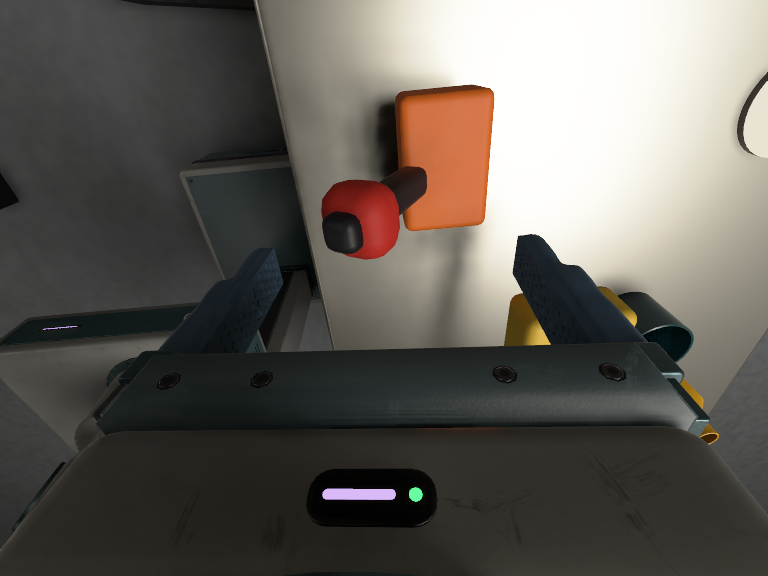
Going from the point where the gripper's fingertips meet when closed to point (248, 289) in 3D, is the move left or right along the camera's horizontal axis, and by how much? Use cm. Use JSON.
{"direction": "left", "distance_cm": 5.7}

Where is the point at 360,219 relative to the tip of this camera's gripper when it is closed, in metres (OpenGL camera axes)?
(-0.019, 0.027, -0.039)

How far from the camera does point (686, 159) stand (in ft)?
1.312

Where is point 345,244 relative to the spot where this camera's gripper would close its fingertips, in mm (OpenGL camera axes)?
(-27, 12, -40)

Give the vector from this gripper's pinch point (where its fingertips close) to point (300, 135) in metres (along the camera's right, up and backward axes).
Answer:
(-0.095, 0.151, -0.208)

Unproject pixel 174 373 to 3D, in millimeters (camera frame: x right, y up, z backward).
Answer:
(-47, -19, -77)

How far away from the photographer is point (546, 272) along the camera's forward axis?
125 mm

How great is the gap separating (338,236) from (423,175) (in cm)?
10.8

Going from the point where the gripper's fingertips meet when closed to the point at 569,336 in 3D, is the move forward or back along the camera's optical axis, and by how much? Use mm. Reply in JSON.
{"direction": "back", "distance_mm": 57}

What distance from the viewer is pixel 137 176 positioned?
1.208m

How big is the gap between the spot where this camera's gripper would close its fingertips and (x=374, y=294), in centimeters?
32.6

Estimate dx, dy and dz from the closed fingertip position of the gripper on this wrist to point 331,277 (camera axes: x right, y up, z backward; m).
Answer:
(-0.076, 0.001, -0.307)

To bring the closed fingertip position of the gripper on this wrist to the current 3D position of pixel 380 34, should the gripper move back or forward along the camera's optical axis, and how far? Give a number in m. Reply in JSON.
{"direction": "forward", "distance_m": 0.162}

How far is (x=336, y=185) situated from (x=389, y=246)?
0.165 feet

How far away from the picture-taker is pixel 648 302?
47.9 cm

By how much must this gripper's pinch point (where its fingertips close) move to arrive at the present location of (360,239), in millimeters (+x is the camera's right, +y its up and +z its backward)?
(-19, 16, -43)

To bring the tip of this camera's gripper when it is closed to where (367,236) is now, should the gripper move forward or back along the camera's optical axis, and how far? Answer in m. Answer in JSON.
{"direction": "forward", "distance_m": 0.044}

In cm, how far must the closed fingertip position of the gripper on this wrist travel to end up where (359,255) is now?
6.0

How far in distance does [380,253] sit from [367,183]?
0.141ft

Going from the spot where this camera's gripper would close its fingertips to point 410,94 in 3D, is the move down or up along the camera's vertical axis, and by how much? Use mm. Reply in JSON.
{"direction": "up", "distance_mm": 146}
